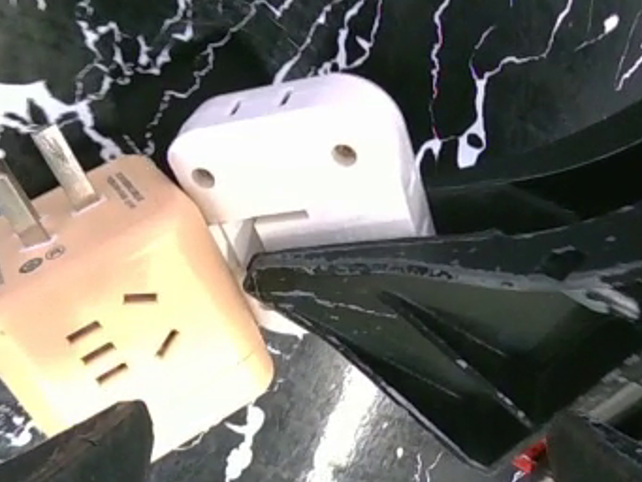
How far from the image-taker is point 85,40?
207 millimetres

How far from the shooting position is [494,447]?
17.8 cm

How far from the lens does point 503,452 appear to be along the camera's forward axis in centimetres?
17.4

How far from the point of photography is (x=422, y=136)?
25.0cm

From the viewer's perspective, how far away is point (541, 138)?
0.873 feet

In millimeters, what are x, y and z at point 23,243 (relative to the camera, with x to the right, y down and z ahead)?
(-68, 1, 173)

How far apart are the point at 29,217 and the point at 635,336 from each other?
5.37 inches

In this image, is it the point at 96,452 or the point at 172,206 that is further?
the point at 172,206

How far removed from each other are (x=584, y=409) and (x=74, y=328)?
11.4cm

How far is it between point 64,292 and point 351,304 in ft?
0.212

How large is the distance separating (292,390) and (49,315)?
11.3cm

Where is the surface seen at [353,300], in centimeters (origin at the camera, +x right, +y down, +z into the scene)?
(0.8, 1.4, 17.5)

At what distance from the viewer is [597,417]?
0.505 feet

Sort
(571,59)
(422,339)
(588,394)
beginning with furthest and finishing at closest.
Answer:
(571,59) > (422,339) > (588,394)

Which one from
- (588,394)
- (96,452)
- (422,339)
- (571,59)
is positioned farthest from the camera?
(571,59)

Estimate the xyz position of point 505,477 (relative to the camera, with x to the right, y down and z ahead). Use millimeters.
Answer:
(80, 102, 304)

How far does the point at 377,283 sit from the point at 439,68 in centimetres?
10.4

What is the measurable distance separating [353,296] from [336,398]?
3.93 inches

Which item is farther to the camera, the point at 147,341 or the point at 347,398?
the point at 347,398

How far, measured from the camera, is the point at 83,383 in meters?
0.168

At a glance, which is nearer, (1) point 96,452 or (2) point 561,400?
(1) point 96,452

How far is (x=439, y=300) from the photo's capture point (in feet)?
0.543

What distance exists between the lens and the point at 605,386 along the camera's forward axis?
0.487 ft
